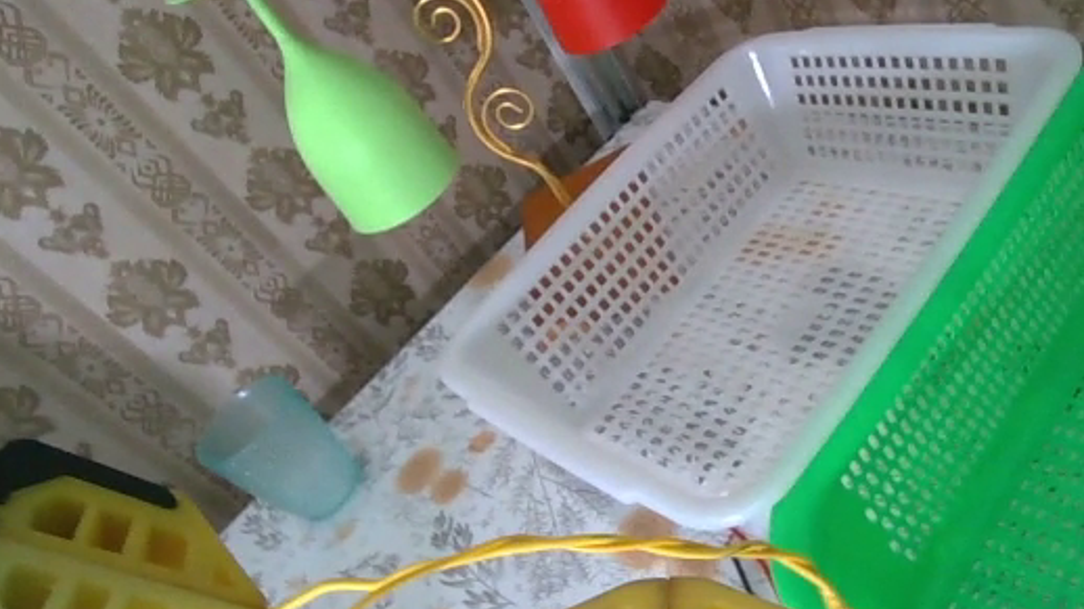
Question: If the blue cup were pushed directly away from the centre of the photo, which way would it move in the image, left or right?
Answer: left

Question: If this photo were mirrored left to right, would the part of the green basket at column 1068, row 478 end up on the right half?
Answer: no

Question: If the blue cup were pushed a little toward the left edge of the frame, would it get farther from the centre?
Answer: yes

